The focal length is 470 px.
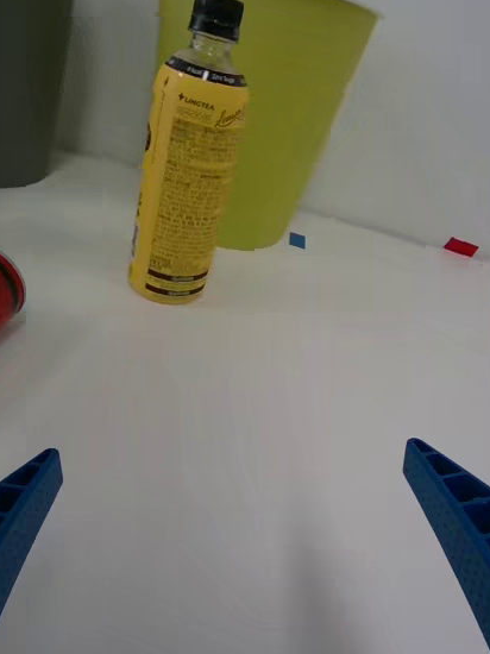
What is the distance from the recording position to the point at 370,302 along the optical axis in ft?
1.51

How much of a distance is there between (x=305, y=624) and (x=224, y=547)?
47 mm

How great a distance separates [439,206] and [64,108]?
49.3 centimetres

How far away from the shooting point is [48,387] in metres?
0.27

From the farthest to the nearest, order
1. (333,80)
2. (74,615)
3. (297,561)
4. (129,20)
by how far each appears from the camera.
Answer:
(129,20), (333,80), (297,561), (74,615)

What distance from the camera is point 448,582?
0.23 meters

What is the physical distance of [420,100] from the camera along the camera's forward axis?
54.0 centimetres

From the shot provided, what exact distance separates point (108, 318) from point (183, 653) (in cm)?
21.7

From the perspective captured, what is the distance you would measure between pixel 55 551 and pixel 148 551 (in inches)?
1.55

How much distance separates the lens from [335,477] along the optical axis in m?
0.27

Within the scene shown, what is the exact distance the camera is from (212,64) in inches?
11.03

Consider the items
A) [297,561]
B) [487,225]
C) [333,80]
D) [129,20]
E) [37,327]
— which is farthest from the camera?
[487,225]

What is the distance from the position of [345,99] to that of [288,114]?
0.18 meters

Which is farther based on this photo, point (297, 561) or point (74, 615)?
point (297, 561)

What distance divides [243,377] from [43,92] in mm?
349

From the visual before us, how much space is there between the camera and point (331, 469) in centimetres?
27.4

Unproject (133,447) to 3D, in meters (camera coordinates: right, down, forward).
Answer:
(-0.060, 0.065, 0.250)

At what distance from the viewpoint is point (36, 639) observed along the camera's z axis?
0.17m

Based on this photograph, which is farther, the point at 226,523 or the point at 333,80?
the point at 333,80

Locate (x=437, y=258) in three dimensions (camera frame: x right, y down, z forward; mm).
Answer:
(250, -89, 611)

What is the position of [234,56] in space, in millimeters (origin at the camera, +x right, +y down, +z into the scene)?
(-8, -214, 364)

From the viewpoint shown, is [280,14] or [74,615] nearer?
[74,615]

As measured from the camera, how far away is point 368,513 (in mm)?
256
